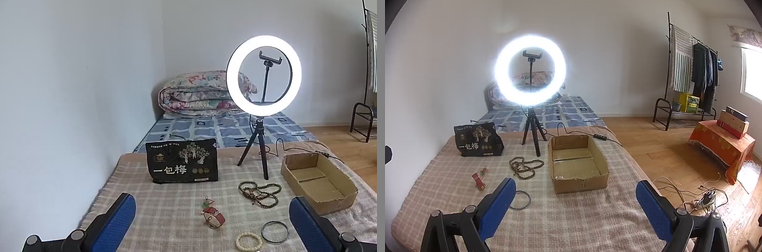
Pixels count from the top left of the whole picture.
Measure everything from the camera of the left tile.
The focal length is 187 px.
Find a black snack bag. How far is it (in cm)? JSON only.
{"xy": [183, 162], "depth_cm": 61.3}
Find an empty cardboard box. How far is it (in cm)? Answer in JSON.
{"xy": [318, 182], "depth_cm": 54.9}
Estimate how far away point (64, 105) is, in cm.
40.4
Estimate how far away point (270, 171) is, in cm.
66.2
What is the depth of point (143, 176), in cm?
67.0
